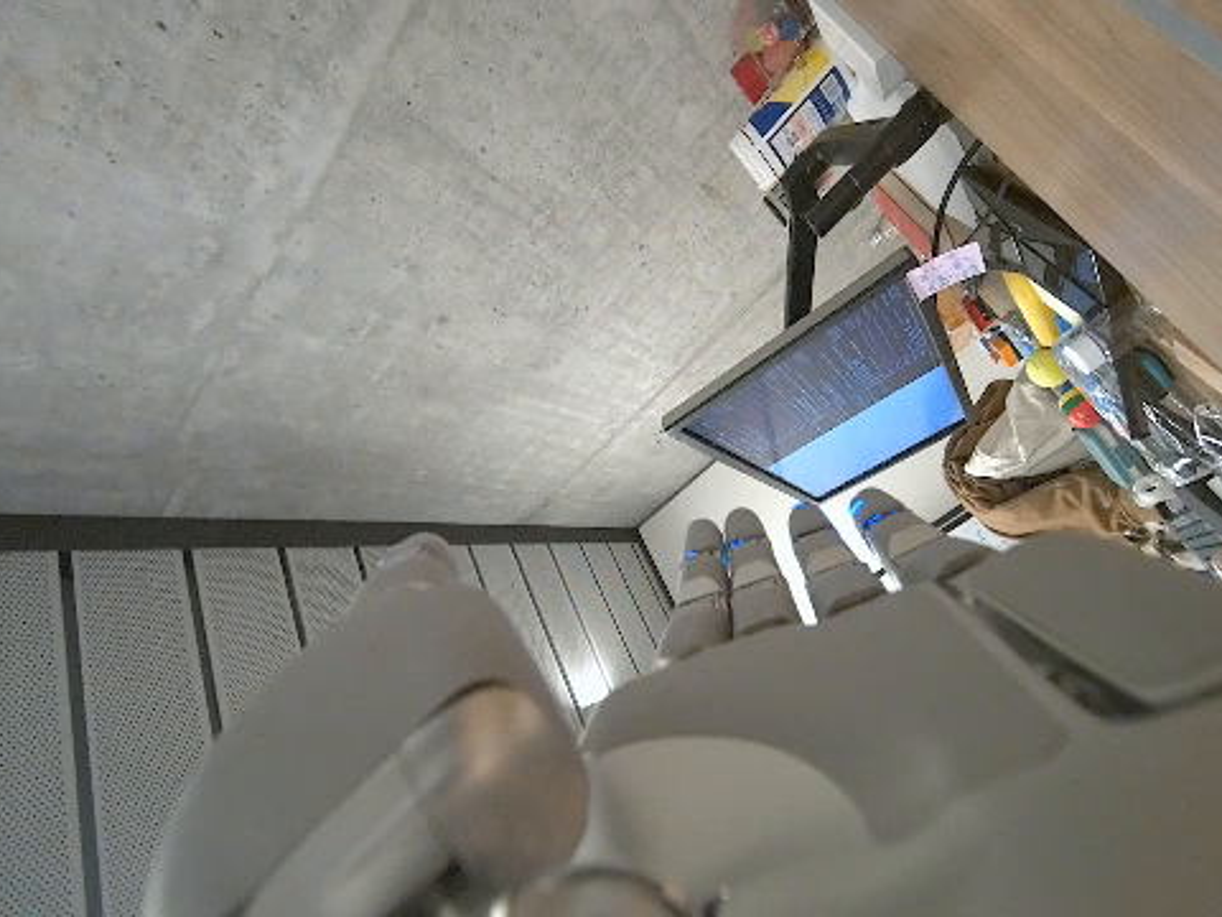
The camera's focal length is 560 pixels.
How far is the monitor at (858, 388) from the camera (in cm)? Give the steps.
True size ≈ 36.4 cm
Opposite edges: (743, 470), (942, 329)
Size in pixels = √((942 - 743)² + (470 - 329)²) = 244 px
Depth = focal length · true size / size in pixels = 560 · 36.4 / 244 = 83.5 cm
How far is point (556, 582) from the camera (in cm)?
219.8
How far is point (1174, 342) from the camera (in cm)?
56.2
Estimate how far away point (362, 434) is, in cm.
142.4
